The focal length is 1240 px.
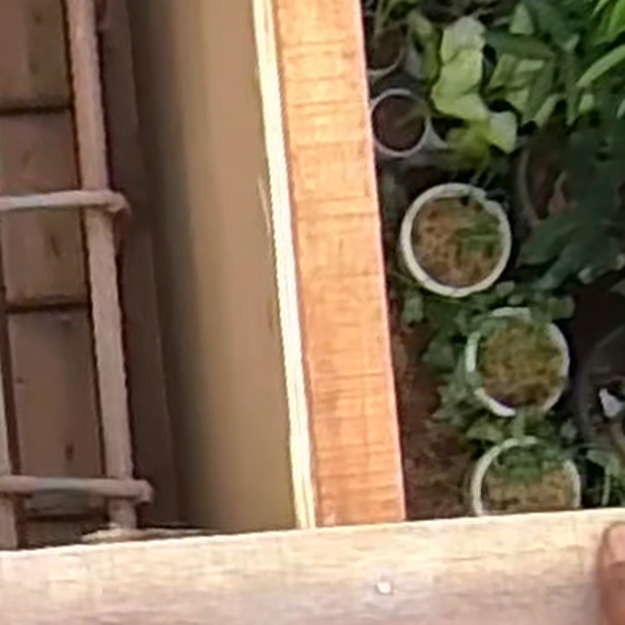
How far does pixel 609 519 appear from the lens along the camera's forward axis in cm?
53.2

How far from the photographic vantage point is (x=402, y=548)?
0.515 m

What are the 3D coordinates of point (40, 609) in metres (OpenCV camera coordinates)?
(-0.109, 0.118, 0.478)

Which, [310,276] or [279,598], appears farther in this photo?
[310,276]

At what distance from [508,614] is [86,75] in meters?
0.338

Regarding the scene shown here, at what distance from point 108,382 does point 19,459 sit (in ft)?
0.763

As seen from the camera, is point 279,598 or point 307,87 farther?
point 307,87

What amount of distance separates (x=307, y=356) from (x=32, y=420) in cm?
33.1

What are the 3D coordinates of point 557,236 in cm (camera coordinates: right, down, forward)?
(50.3, -15.1, 266.2)

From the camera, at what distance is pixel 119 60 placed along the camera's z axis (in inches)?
41.13

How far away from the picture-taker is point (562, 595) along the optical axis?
0.522 m

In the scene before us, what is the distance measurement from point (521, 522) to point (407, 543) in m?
0.052

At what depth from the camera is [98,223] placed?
620 mm

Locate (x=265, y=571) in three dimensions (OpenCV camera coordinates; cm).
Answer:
(-1.9, 10.6, 50.2)

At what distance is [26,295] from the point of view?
2.747 feet

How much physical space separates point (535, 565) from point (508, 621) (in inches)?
1.02

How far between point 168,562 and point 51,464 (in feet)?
1.152

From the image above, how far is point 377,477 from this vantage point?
0.555 metres

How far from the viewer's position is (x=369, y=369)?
0.560 m

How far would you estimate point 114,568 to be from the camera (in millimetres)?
491
